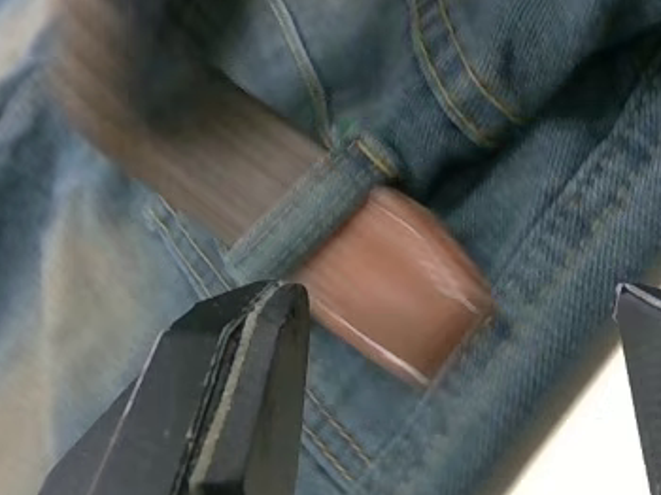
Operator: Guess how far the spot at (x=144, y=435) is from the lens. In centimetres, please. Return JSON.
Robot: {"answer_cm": 6.5}
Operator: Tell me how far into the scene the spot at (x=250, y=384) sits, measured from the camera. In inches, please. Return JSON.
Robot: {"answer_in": 2.8}
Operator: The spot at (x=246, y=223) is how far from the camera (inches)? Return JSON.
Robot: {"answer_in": 6.4}
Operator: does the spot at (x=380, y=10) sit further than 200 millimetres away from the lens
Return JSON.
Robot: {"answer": false}
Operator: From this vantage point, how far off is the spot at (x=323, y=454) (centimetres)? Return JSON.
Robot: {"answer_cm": 16.5}
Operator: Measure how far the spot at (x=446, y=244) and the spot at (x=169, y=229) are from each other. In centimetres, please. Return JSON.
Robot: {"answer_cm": 10.6}
